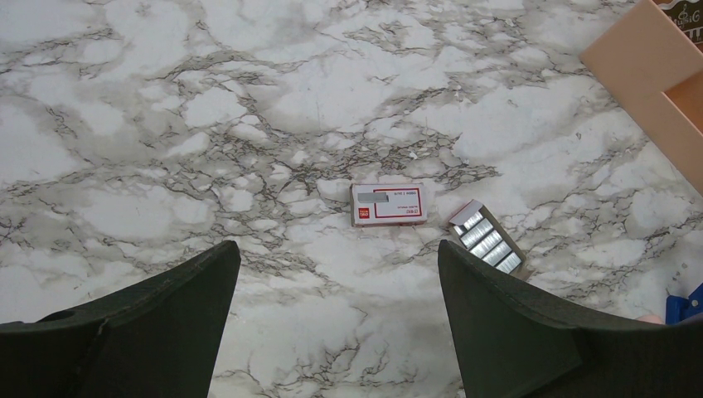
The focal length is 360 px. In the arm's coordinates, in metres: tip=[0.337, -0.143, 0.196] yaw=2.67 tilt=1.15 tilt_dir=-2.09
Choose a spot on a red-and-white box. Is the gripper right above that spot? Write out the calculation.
Red-and-white box: at (386, 203)
Spot straight below the gripper: (324, 278)
Offset right in the image ≈ 0.055 m
Offset up in the image ≈ 0.065 m
Image right, in the arm's axes = (cos(yaw), sin(yaw)) = (cos(2.67), sin(2.67)) = (-0.891, 0.454)
Image up, in the arm's axes = (-sin(yaw), cos(yaw)) = (-0.454, -0.891)
Move = offset right * image right + offset up * image up = 0.055 * (-0.891, 0.454) + 0.065 * (-0.454, -0.891) = (-0.079, -0.033) m
Goal = tip + move = (0.337, -0.143) + (-0.079, -0.033) = (0.258, -0.176) m
Length of the move = sqrt((-0.079)^2 + (-0.033)^2) = 0.086 m
Lined up (within 0.02 m)? 0.086 >= 0.02, so no
